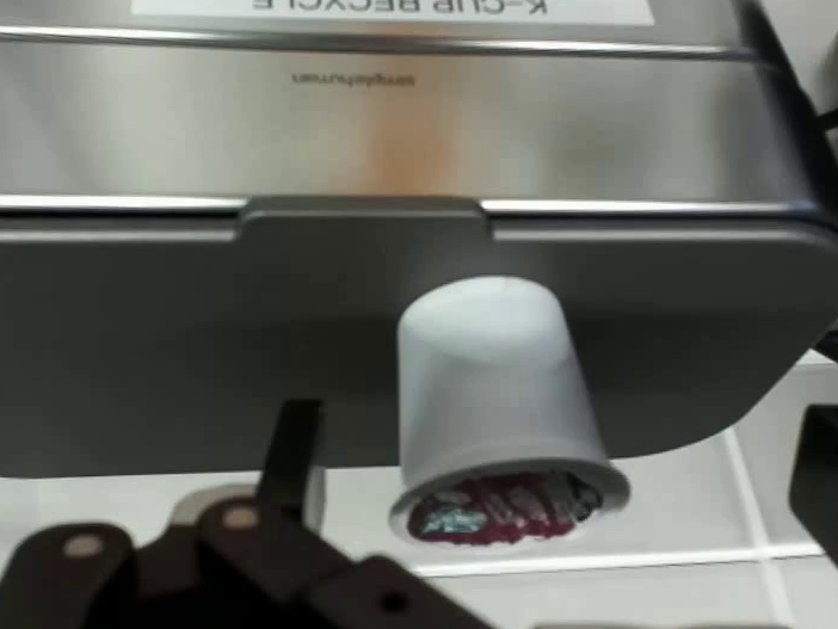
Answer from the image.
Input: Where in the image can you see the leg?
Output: There isn't a leg in this view.
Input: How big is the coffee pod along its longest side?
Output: 57 mm
